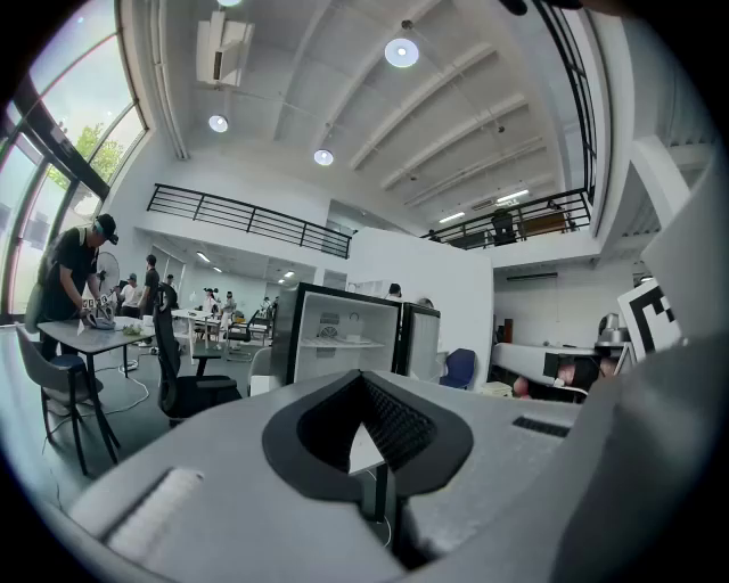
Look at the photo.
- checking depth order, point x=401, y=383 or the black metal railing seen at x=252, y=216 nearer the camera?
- point x=401, y=383
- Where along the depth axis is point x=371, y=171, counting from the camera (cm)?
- 514.9 centimeters
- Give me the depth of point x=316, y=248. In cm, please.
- 460.9 centimeters
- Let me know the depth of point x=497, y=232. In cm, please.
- 320.5 centimeters
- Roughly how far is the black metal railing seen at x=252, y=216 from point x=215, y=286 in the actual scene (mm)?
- 2226 millimeters
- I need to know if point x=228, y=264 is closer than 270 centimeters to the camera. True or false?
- false
